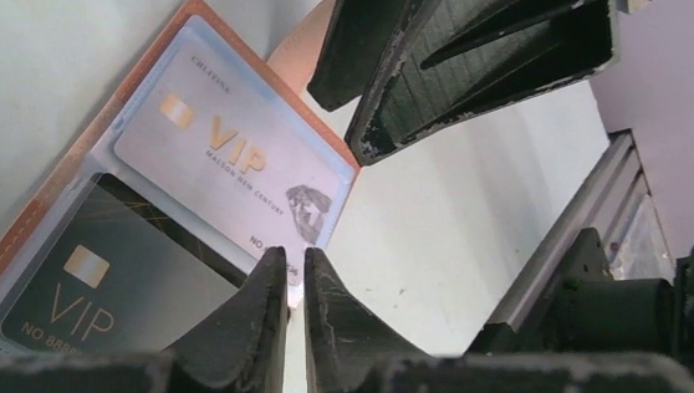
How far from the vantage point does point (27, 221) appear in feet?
0.470

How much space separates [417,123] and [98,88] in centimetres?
10.4

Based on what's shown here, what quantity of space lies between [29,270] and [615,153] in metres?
0.561

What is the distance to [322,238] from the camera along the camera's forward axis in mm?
217

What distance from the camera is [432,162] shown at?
0.311 m

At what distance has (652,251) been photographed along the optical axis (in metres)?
0.585

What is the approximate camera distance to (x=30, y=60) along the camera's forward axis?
0.505 ft

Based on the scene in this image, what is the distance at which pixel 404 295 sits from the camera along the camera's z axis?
0.270 meters

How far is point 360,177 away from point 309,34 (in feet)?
0.233

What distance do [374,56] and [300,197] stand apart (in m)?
0.061

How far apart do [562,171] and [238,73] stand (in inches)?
13.13

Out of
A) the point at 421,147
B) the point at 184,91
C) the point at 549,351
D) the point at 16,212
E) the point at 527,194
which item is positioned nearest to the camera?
the point at 16,212

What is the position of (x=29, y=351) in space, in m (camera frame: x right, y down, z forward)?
(-0.082, 0.040, 0.130)

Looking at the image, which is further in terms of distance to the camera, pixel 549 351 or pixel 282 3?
pixel 549 351

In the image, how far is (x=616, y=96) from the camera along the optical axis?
60.8cm

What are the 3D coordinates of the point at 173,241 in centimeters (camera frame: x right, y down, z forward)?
(-5.6, 1.5, 16.8)

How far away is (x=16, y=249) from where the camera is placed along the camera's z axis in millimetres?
138

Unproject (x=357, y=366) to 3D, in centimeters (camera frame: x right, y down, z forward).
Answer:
(0.1, 2.3, 7.2)

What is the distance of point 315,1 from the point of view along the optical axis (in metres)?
0.260

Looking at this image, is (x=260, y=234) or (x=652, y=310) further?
(x=652, y=310)

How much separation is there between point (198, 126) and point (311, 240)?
6.4 cm

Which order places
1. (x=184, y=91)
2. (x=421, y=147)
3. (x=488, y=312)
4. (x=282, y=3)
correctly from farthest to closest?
1. (x=488, y=312)
2. (x=421, y=147)
3. (x=282, y=3)
4. (x=184, y=91)

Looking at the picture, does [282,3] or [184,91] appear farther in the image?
[282,3]
